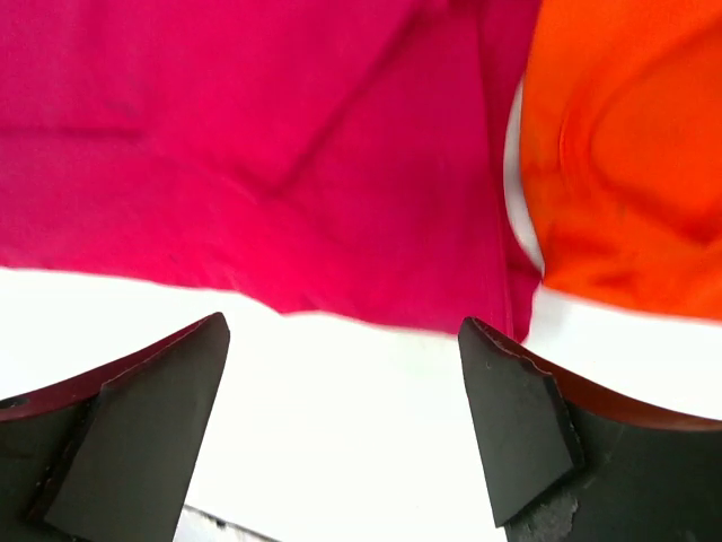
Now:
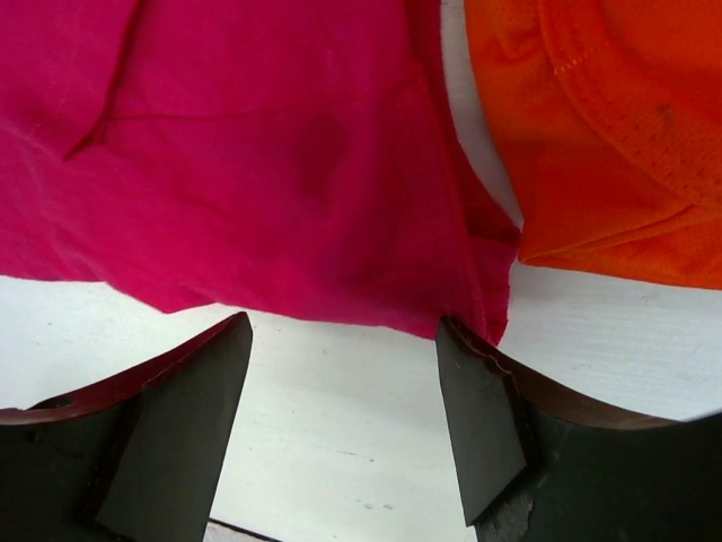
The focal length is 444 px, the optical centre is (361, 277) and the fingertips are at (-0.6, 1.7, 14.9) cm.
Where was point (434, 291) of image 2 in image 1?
[483, 310]
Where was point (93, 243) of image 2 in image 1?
[242, 260]
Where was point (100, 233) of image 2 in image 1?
[252, 252]
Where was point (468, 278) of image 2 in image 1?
[506, 301]
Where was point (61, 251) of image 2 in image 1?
[209, 265]
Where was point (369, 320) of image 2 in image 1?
[436, 329]
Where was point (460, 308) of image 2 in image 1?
[496, 321]
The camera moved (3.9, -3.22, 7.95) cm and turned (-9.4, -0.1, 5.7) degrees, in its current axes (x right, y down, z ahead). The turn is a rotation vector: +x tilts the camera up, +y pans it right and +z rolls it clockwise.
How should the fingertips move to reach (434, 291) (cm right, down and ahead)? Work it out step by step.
Match in image 1: (483, 310)
Lens distortion: small
With the camera's turn undone = (483, 310) rotated by (9.4, 0.1, -5.7) degrees = (483, 225)
Shift in y = 225 - 291 = -66 px
Pixels from centre = 225 - 277 = -52 px
Depth = (focal length · move down - pixels from centre · move ahead) / shift = (444 · (-3.22) - (-52) · 7.95) / (-66) = (-1429.68 - (-413.4)) / (-66) = -1016.28 / (-66) = 15.4 cm
Right of the camera = (x - centre x) · depth / focal length = (434 - 361) · 15.4 / 444 = 2.5 cm
Down from the camera = (y - centre y) · depth / focal length = (291 - 277) · 15.4 / 444 = 0.5 cm
From the fingertips = (right, down, depth) - fingertips = (2.5, 0.5, 15.4) - (-0.6, 1.7, 14.9) = (3.1, -1.2, 0.5) cm
If I closed now, would that point be between the fingertips? maybe
